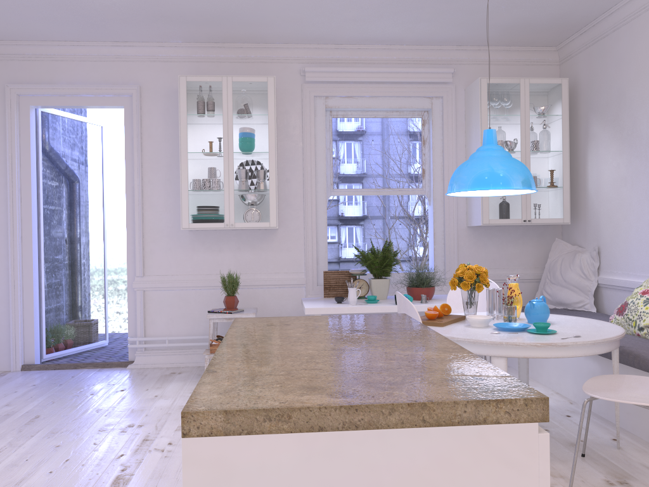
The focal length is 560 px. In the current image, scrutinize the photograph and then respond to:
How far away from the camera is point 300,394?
3.47 ft

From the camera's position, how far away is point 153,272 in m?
5.14

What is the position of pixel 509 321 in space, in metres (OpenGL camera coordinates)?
(1.06, -0.45, -3.20)

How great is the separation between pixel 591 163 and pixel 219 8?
11.1 feet

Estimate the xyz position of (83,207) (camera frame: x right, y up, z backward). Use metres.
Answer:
(-2.49, 0.37, -5.82)

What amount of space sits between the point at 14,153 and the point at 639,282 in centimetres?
532

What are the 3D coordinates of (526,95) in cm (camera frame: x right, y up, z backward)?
(180, 132, -500)

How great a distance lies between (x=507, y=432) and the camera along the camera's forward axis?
101cm

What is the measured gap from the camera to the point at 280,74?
205 inches

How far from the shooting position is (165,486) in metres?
2.61

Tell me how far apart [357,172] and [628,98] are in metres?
2.34

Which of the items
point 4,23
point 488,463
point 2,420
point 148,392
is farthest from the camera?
point 4,23

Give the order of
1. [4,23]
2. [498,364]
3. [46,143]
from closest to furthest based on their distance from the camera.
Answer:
[498,364] < [4,23] < [46,143]

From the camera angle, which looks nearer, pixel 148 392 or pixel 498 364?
pixel 498 364

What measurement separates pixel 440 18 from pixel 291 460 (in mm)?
4382

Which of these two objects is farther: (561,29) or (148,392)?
(561,29)

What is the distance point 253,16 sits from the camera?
452cm

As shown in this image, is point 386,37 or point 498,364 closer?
point 498,364

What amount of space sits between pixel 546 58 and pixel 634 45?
45.8 inches

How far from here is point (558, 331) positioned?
9.67 ft

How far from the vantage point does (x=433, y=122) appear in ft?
17.6

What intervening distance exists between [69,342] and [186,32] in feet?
10.5

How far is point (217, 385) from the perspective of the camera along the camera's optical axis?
114 cm
